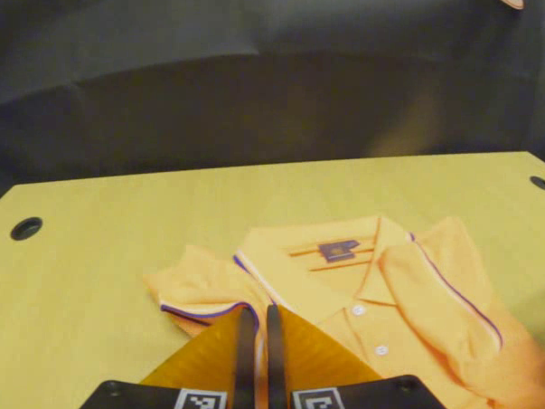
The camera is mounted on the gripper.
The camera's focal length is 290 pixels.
Need depth of the spot at column 27, row 221 from the camera. Answer: 0.302 meters, roughly.
Is the spot at column 206, row 353 or the spot at column 263, row 127 the nearer one? Answer: Looks like the spot at column 206, row 353.
Estimate the camera's range to the spot at column 108, row 112. Answer: Somewhere near 0.385 meters.
What's the distance between the spot at column 108, row 112 and the spot at column 27, row 221? Answer: Just about 0.231 meters.
